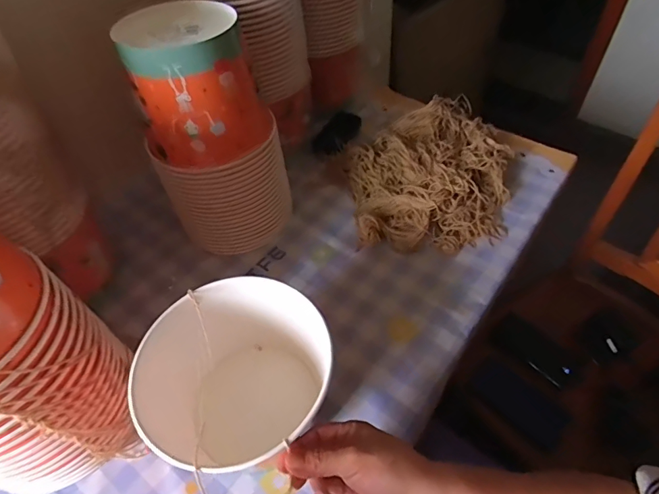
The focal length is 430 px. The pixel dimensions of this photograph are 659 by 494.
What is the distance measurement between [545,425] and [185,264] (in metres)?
0.654

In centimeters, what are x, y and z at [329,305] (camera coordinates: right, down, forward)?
(0.2, 7.6, 56.1)

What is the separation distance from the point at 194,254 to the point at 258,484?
33.0 cm

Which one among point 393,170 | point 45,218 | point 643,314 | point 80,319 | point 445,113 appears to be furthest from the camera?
point 643,314

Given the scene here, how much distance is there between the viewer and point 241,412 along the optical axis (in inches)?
18.52

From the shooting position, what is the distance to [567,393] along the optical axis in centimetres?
73.9

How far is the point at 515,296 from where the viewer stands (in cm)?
105.1

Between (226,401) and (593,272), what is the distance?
83.1 cm

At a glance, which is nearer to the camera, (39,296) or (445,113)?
(39,296)

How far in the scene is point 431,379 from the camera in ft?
1.597

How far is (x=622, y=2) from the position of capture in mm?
1305

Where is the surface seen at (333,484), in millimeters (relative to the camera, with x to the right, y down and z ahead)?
(4, 194, 349)

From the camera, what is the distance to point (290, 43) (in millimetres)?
592

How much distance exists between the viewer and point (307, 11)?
0.700m

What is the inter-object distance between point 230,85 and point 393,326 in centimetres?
33.6

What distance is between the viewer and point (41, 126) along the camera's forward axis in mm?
444

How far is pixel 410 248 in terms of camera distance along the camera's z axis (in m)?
0.599

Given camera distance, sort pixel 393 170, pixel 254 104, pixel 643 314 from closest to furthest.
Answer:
pixel 254 104 → pixel 393 170 → pixel 643 314

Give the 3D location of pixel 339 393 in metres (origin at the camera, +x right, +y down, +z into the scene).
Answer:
(0.012, 0.164, 0.481)

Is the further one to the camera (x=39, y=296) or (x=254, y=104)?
(x=254, y=104)

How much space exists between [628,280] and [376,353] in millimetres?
682

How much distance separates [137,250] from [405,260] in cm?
37.9
